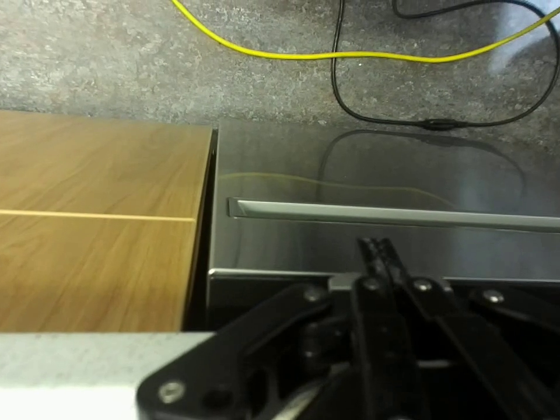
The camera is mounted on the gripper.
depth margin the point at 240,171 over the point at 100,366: 23.9cm
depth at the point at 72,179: 37.3cm
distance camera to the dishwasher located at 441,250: 23.9cm
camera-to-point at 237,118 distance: 92.9cm
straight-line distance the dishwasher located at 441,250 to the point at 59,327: 19.3cm
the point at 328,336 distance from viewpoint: 12.2cm
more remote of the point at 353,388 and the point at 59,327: the point at 59,327
